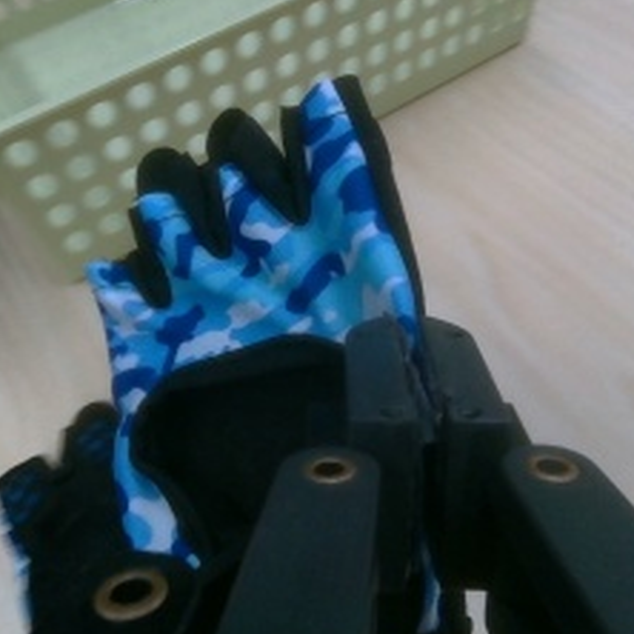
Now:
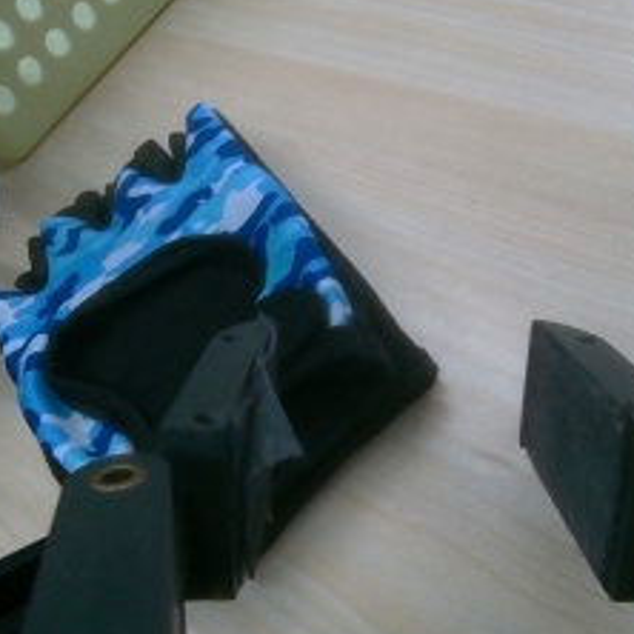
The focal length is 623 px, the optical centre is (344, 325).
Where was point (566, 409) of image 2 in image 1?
on the gripper
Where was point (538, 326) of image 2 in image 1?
out of view
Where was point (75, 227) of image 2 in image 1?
moved
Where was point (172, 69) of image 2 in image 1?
hidden
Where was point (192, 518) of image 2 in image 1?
on the gripper
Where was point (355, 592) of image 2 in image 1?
out of view
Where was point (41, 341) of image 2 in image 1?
moved
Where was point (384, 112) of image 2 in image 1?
hidden
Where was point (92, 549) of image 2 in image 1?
on the gripper
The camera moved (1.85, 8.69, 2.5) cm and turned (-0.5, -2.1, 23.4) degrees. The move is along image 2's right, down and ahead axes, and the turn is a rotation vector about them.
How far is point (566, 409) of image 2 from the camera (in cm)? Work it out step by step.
In image 1: it moves with the camera, so can't triangulate
Estimated depth ≈ 8.8 cm
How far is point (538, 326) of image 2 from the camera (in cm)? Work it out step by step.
In image 1: out of view, so can't triangulate
Estimated depth ≈ 9.9 cm
